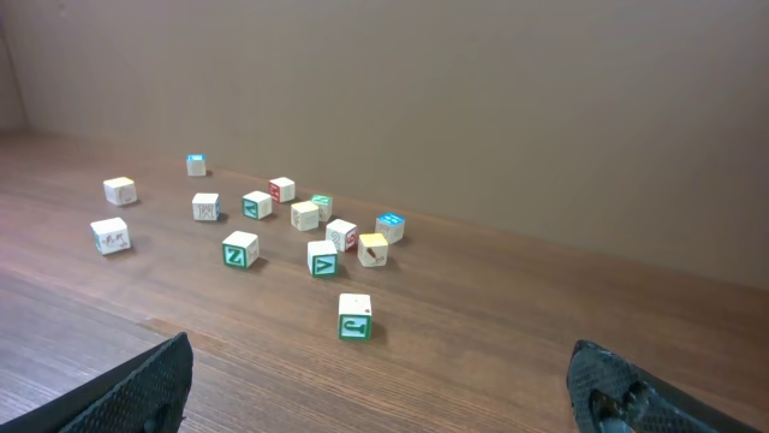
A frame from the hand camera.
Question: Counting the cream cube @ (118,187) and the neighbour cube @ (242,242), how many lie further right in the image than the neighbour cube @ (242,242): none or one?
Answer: none

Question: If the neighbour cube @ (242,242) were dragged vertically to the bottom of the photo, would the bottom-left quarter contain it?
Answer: yes

